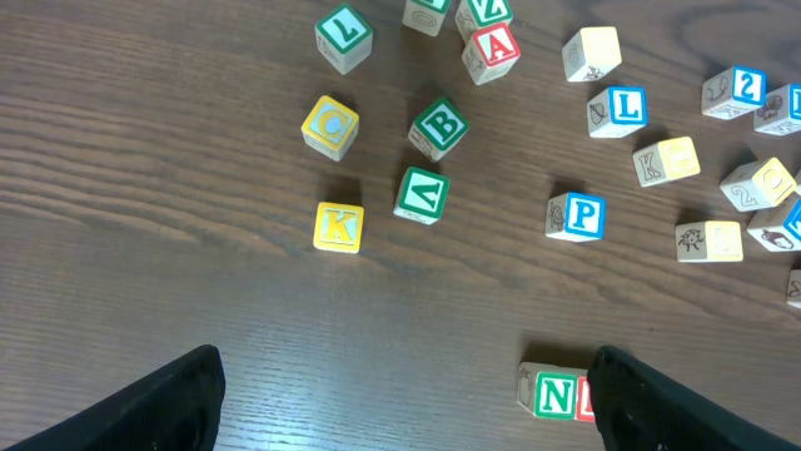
Q: A hand reaching in from which edge of the photo is less likely to knock the wooden cube at pixel x=591, y=50, left or right?
A: right
B: left
A: B
Q: To slide the wooden cube at pixel x=591, y=50 to the horizontal centre of the photo, which way should it move, right or left?
A: right
B: left
A: B
Q: To drag the block at pixel x=735, y=89 toward the middle of the image, which side of it do you hold, right or left?
A: left
B: right
A: A
Q: Is the gripper's horizontal pixel coordinate smaller or larger than the block at pixel x=735, y=89's, when x is measured from the left edge of the camera image?
A: smaller
B: larger
A: A
Q: In top-left-origin pixel coordinates, is the y of the wooden cube at pixel x=591, y=50 minus the y of the yellow-topped cube at pixel x=341, y=218 positive or negative?
A: positive
B: negative
A: B
